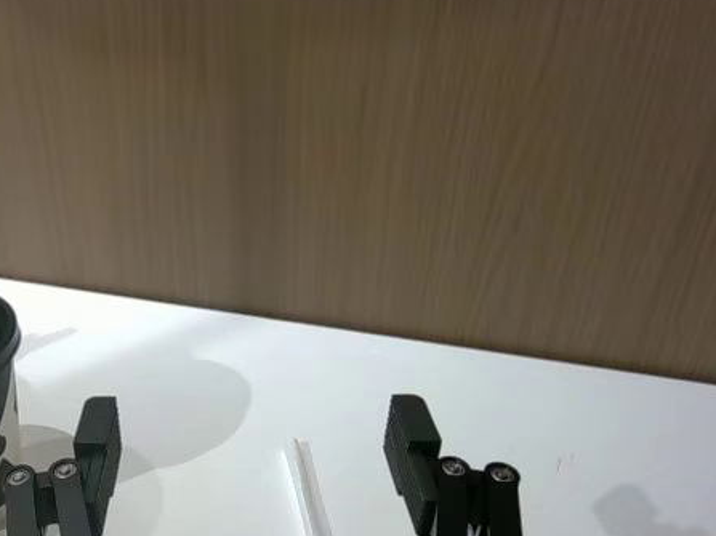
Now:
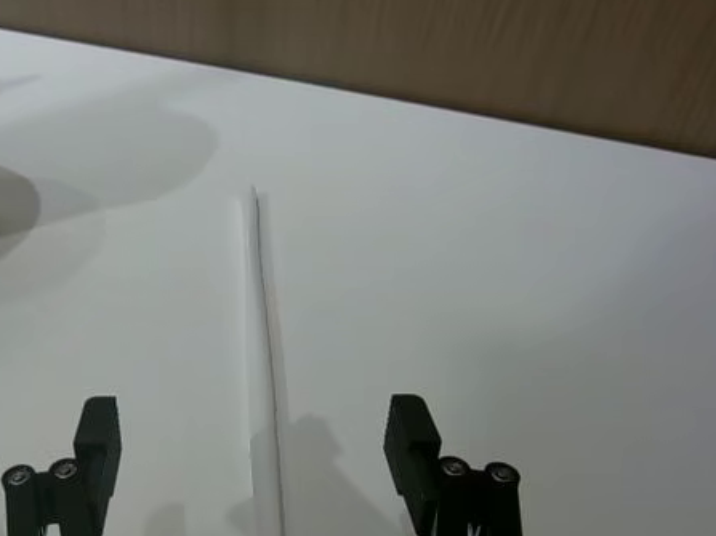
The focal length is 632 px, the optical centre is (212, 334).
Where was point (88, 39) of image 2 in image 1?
[114, 290]
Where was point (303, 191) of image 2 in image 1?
[339, 436]
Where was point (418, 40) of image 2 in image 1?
[418, 290]
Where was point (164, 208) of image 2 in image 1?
[214, 464]
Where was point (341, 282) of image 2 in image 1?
[396, 533]
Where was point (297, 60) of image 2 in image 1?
[309, 305]
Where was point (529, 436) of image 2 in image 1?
out of view
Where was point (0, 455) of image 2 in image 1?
out of view
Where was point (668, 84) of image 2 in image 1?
[640, 321]
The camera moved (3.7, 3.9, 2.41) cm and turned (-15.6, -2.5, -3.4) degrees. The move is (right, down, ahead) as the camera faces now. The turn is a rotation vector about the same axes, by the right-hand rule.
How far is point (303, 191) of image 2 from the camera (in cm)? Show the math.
Match in image 1: (339, 436)
Lens distortion: small
Without the rotation = (339, 436) rotated by (15.6, 2.5, 3.4) degrees = (366, 271)
Shift in y = 271 − 191 = 80 px
Pixels from centre = 271 − 334 = -63 px
Depth = (focal length × move down − pixels from centre × move ahead) ÷ shift = (632 × 3.9 − (-63) × 2.41) ÷ 80 = (2464.8 − (-151.83)) ÷ 80 = 2616.63 ÷ 80 = 32.7 cm
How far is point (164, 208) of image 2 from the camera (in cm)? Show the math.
Match in image 1: (214, 464)
Lens distortion: small
Without the rotation = (214, 464) rotated by (15.6, 2.5, 3.4) degrees = (239, 291)
Shift in y = 291 − 208 = 83 px
Pixels from centre = 291 − 334 = -43 px
Depth = (focal length × move down − pixels from centre × move ahead) ÷ shift = (632 × 3.9 − (-43) × 2.41) ÷ 83 = (2464.8 − (-103.63)) ÷ 83 = 2568.43 ÷ 83 = 30.9 cm
